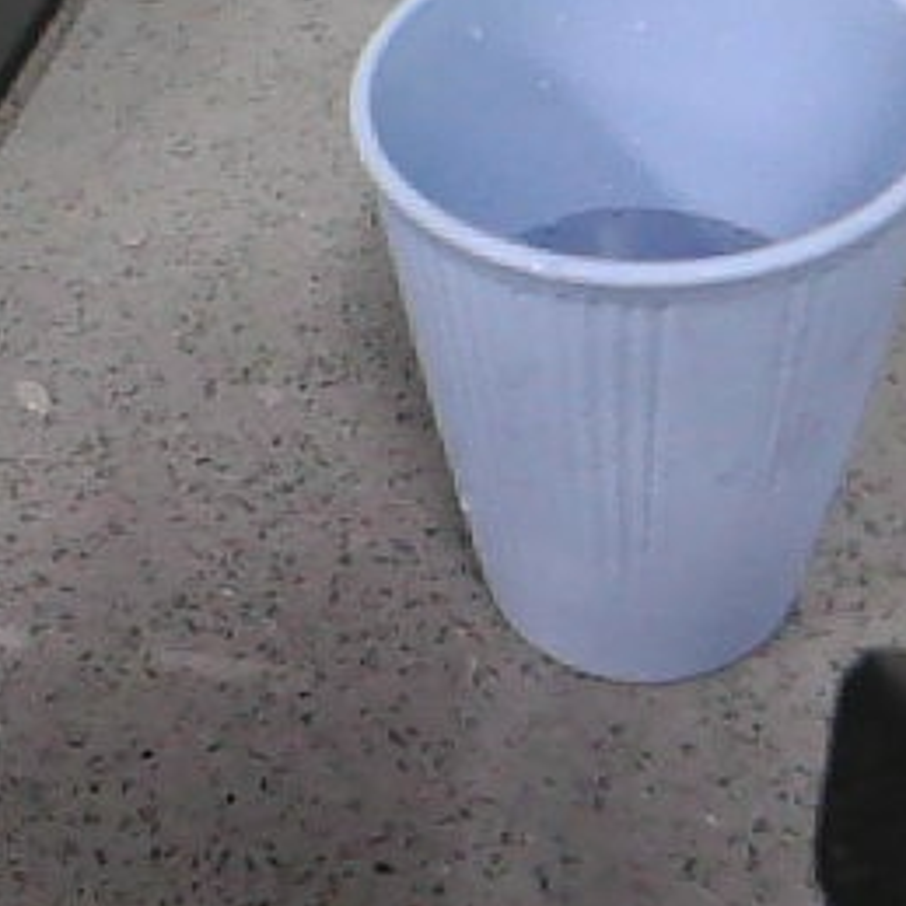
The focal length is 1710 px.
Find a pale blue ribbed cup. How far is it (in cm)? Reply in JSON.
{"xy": [662, 292], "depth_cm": 20.9}
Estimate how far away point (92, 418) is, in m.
0.35
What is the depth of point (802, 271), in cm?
21.0
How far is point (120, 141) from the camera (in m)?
0.42
